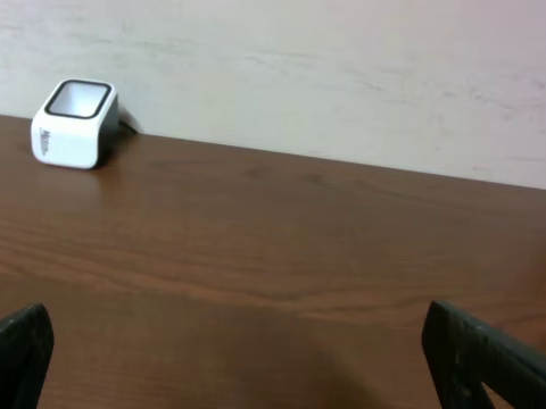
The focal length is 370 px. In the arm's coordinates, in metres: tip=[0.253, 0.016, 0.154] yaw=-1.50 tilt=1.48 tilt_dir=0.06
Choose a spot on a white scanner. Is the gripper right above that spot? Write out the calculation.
White scanner: pixel (74, 123)
Going straight down, the gripper lands: below the image
Offset right in the image ~ -0.191 m
Offset up in the image ~ 0.375 m
Image right, in the arm's axes = (cos(yaw), sin(yaw)) = (cos(-1.50), sin(-1.50)) = (0.071, -0.997)
Image up, in the arm's axes = (-sin(yaw), cos(yaw)) = (0.997, 0.071)
Move = offset right * image right + offset up * image up = -0.191 * (0.071, -0.997) + 0.375 * (0.997, 0.071) = (0.360, 0.217) m
Goal = tip + move = (0.253, 0.016) + (0.360, 0.217) = (0.613, 0.233) m
Distance to move = sqrt(0.360**2 + 0.217**2) = 0.420 m
Lined up (within 0.02 m)? 0.420 >= 0.02, so no
